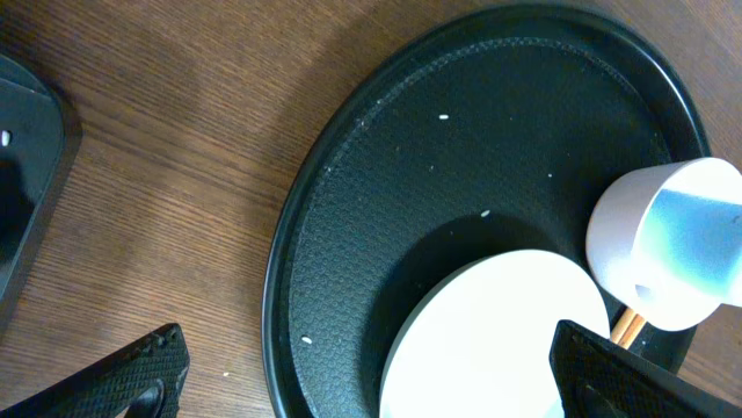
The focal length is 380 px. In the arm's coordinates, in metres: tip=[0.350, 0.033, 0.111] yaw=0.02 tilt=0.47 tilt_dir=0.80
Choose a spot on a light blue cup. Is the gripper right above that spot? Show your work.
Light blue cup: pixel (681, 232)
Going straight down, the gripper lands at: (297, 242)
Error right in the image ≈ 0.227 m
Error up in the image ≈ 0.002 m
Image right, in the arm's axes = (cos(yaw), sin(yaw)) = (cos(0.02), sin(0.02)) = (1.000, 0.020)
Image up, in the arm's axes = (-sin(yaw), cos(yaw)) = (-0.020, 1.000)
Move = error right × image right + error up × image up = 0.227 × (1.000, 0.020) + 0.002 × (-0.020, 1.000) = (0.227, 0.007) m
Goal = tip + move = (0.350, 0.033) + (0.227, 0.007) = (0.577, 0.040) m
Distance to move = √(0.227² + 0.007²) = 0.227 m
Lined up (within 0.02 m)? 0.227 ≥ 0.02, so no
